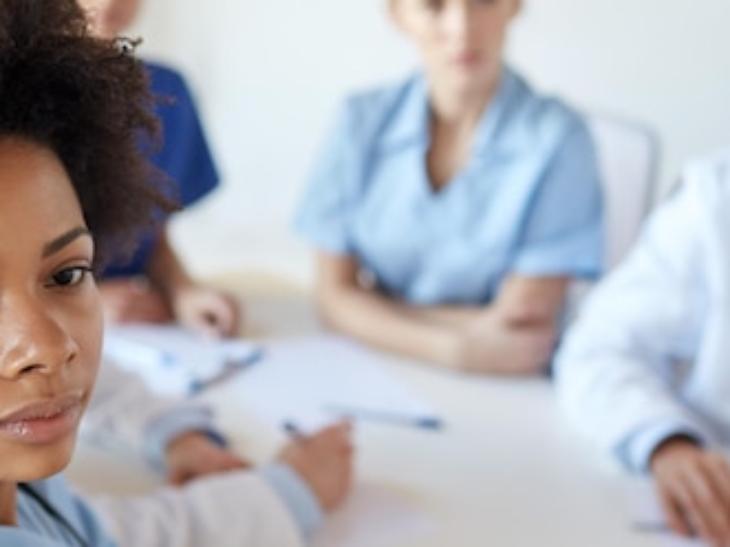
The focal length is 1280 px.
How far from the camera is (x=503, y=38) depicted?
6.74ft

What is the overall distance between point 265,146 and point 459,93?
5.38 feet

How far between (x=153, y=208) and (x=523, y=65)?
2.13 metres

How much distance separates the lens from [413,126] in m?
2.09

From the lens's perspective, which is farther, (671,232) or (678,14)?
(678,14)

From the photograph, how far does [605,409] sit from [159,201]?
27.8 inches

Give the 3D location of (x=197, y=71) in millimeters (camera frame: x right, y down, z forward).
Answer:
(-474, -570, 3631)

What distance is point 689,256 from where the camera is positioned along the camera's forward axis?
168cm

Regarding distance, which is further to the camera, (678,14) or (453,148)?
(678,14)

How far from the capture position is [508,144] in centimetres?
202

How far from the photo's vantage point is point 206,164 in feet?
7.48

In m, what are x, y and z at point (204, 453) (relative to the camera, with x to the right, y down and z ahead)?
(-0.18, 0.20, 1.39)

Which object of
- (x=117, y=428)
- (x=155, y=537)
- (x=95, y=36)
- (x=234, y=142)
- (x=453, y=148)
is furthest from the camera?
(x=234, y=142)

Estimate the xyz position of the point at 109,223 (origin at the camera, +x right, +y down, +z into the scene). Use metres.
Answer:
(-0.19, -0.04, 0.97)

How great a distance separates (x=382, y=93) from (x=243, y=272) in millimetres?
377

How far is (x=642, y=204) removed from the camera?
6.83ft

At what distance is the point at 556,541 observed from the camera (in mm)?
1286

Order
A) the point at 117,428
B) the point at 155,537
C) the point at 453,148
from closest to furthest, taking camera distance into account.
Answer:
1. the point at 155,537
2. the point at 117,428
3. the point at 453,148

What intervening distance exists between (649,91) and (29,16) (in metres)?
2.25

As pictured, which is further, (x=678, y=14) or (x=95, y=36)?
(x=678, y=14)

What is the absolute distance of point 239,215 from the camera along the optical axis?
372 cm

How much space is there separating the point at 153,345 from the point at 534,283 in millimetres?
576

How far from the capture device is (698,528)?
1312mm
